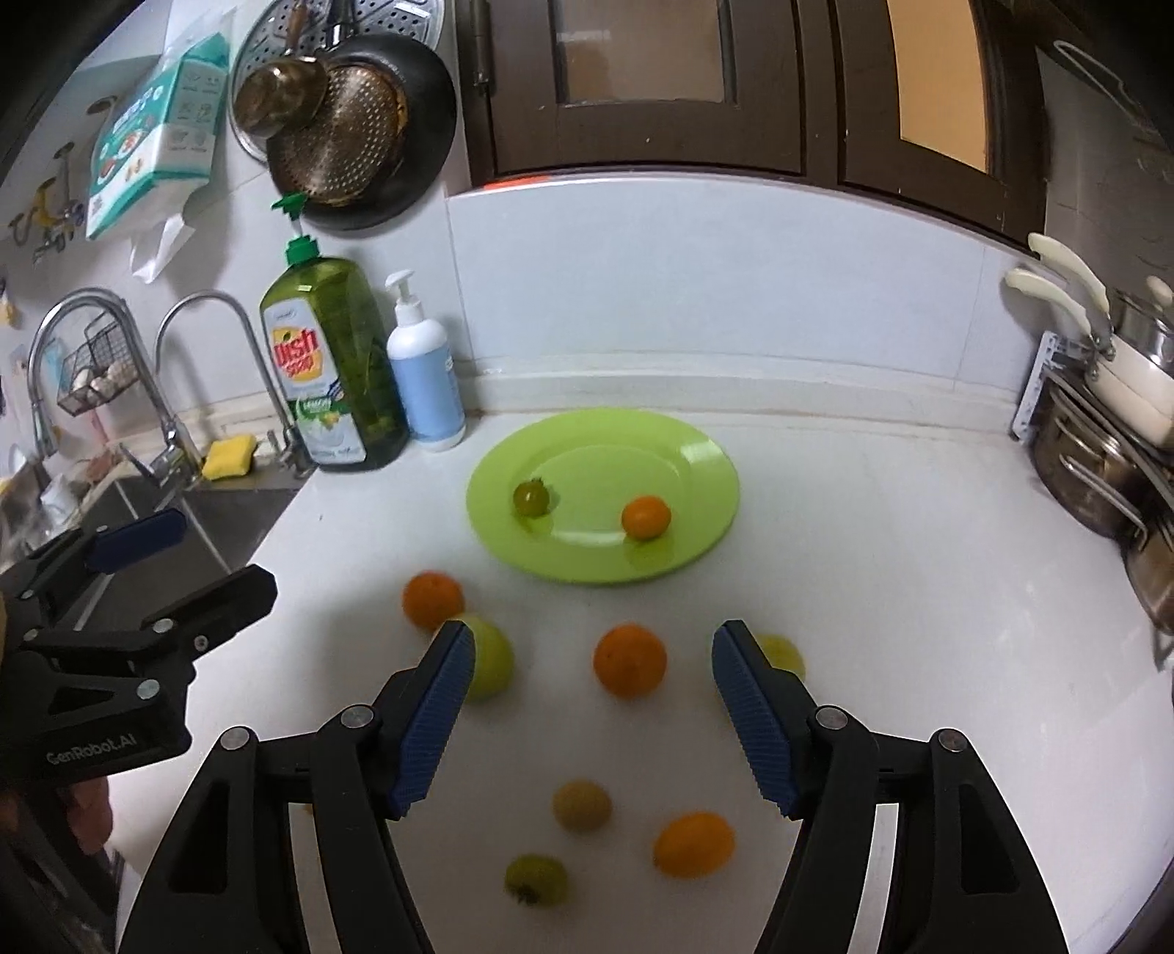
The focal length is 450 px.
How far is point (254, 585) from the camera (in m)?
0.117
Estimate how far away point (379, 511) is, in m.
0.383
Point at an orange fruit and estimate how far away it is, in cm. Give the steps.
Position in the image: (629, 664)
Edge pixels: (604, 687), (655, 636)
Size in the image = √((655 - 604)² + (687 - 636)²) = 72 px
Physical size ≈ 3.9 cm
Distance = focal length · physical size / size in the image = 450 · 3.9 / 72 = 24.4 cm
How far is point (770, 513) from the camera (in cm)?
34.9
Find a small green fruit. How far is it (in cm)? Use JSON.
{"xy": [536, 879], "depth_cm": 14.5}
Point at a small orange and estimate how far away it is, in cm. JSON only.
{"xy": [434, 597], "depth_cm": 26.5}
